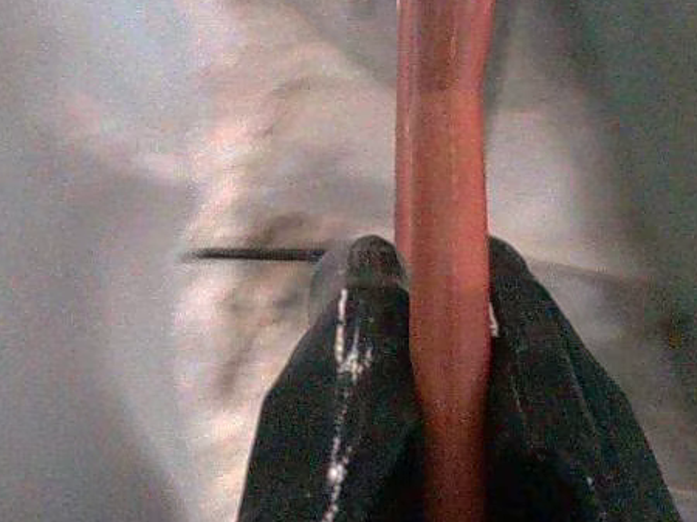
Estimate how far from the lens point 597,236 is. roughly 92.8 cm
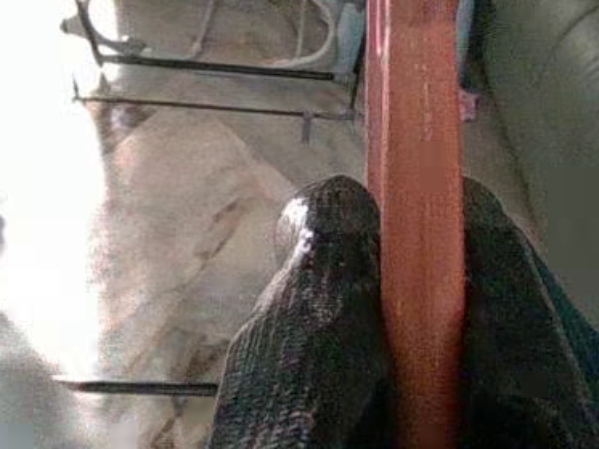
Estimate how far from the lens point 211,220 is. roughly 106.6 cm
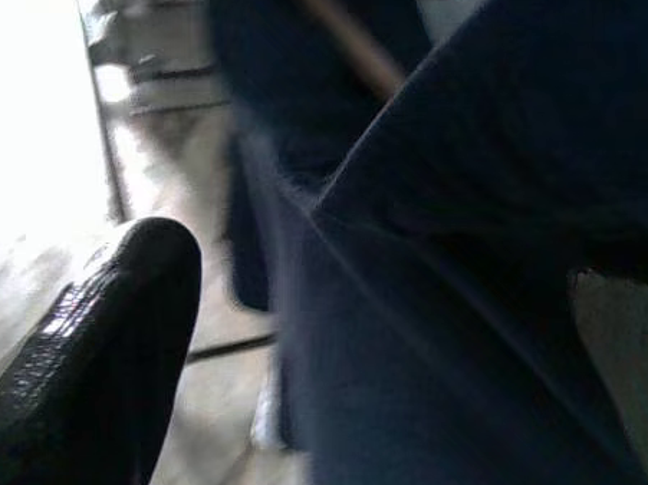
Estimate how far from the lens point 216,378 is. roughly 83.7 cm
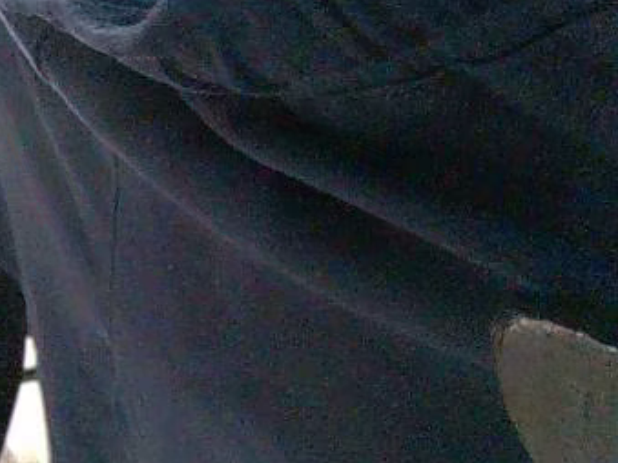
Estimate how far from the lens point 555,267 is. roughly 10.2 cm
